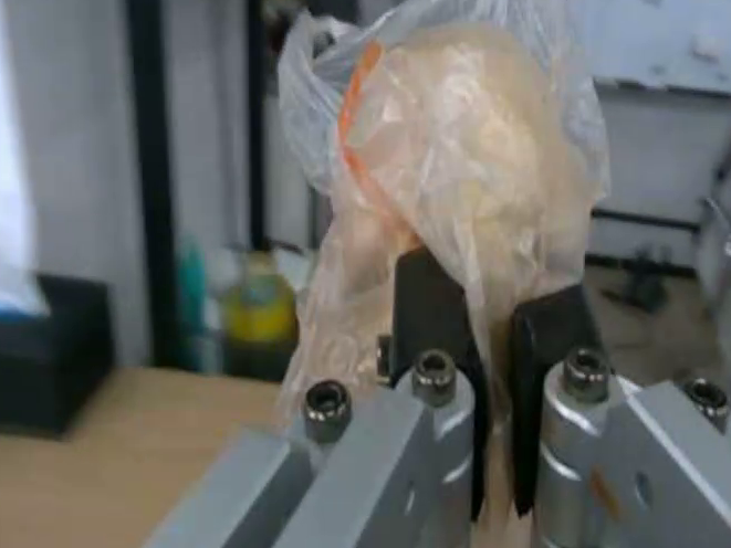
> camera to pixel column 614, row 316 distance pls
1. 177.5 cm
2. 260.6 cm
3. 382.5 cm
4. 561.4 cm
2
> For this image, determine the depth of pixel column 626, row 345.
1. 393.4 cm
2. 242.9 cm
2
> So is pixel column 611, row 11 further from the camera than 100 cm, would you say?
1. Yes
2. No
1
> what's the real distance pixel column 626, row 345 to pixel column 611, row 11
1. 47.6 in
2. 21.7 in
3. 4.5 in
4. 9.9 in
1
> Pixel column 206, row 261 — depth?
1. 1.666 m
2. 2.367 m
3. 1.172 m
3
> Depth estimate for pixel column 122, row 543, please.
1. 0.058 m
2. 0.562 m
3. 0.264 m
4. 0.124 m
2
